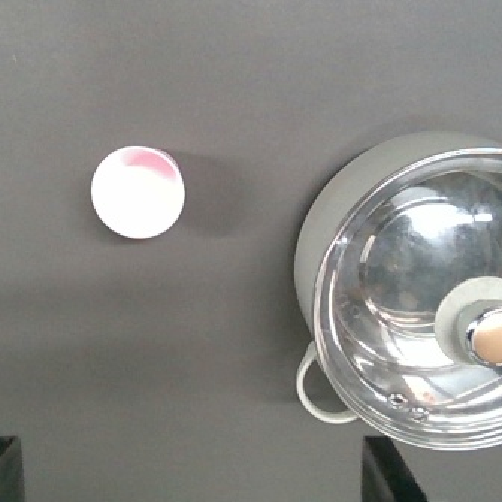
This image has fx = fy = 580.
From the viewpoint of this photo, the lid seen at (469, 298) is 40.4 cm away.
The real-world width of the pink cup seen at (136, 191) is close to 7.8 cm.
